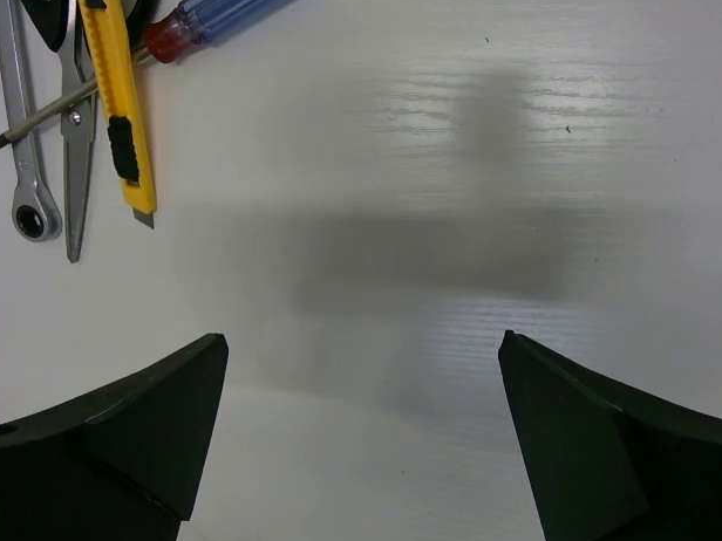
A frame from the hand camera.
The surface at <628, 443> and the surface at <197, 463>: which is further from the camera?
The surface at <197, 463>.
How far off is the surface at <375, 95> from whoever took this picture? No need to be exact.
Approximately 172 millimetres.
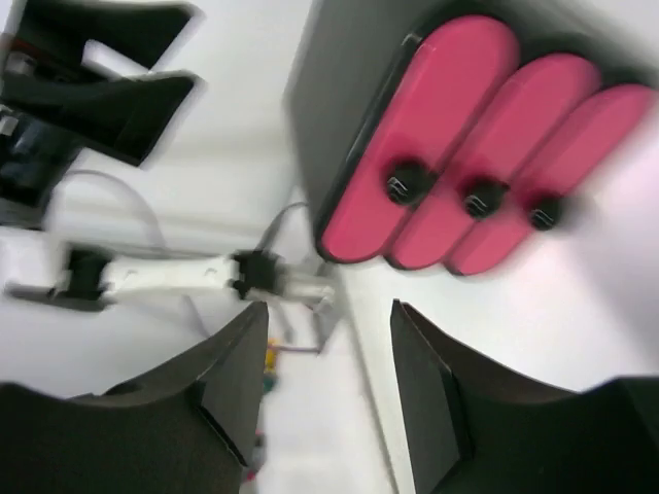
The surface at <217, 75> and the surface at <100, 125>: which is further from the camera?
The surface at <217, 75>.
How far off is the surface at <456, 352> from whoever took this picture? No need to be exact.
Approximately 95 millimetres.
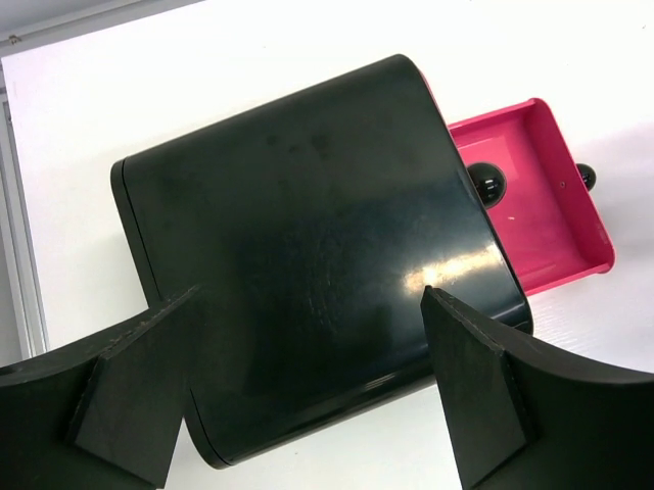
The surface at <546, 97> and the surface at <281, 434>: which is further from the camera?
The surface at <546, 97>.
How far off is the surface at <605, 263> from whoever took this picture? No need to be exact.
Approximately 351 millimetres.
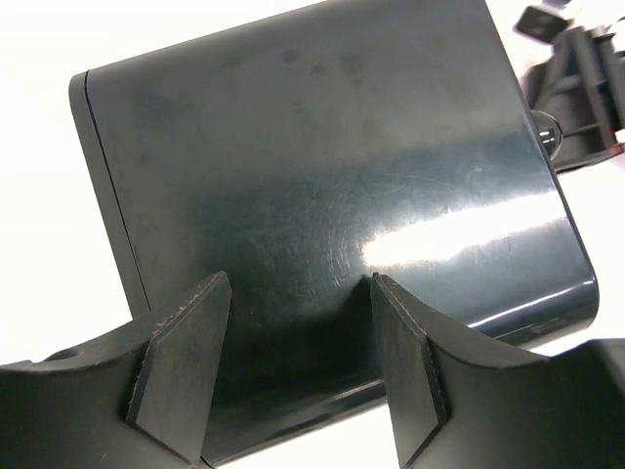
The surface at <179, 383> and the surface at <580, 324>: which is further from the camera?
The surface at <580, 324>.
How far off is the surface at <287, 387> from whoever took this picture? No need to be exact.
Approximately 154 millimetres.
